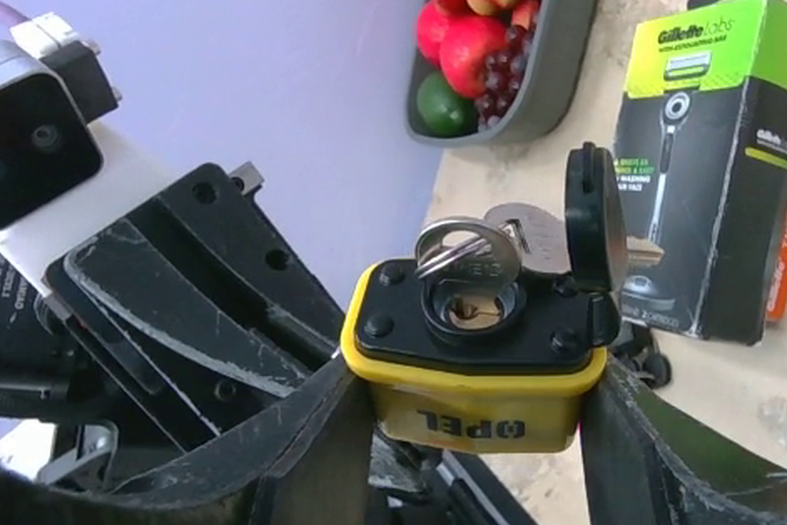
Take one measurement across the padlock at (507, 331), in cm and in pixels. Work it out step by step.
True size ≈ 5.5 cm
Edge pixels: (373, 401), (624, 271)
Size in pixels = sqrt((624 - 373)^2 + (401 - 271)^2) = 283 px
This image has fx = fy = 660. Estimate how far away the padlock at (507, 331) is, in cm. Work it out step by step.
Depth = focal length * true size / size in pixels = 660 * 5.5 / 283 = 12.8 cm
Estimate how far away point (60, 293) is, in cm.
19.1
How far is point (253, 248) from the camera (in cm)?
20.4
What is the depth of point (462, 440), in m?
0.137
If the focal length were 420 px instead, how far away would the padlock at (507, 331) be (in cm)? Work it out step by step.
Depth = focal length * true size / size in pixels = 420 * 5.5 / 283 = 8.2 cm
